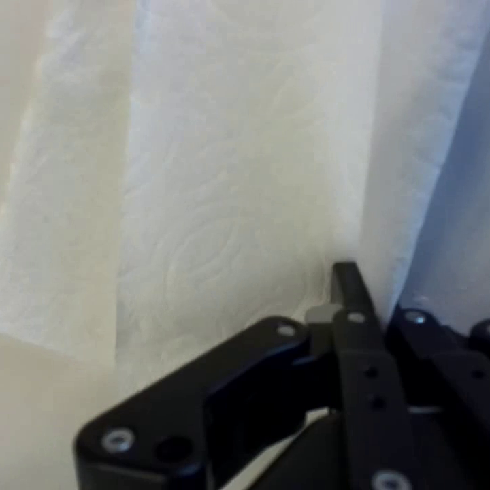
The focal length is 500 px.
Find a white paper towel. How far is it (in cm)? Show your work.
Location: (237, 201)
Opposite edges: (28, 114), (420, 222)
Apparent span = sqrt((420 - 28)**2 + (222 - 114)**2) = 407 px
Real span ~ 13.3 cm
Distance from the camera = focal length * real span / apparent span = 500 * 13.3 / 407 = 16.3 cm
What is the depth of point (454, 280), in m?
0.168
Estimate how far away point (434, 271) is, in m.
0.168
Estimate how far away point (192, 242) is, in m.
0.173
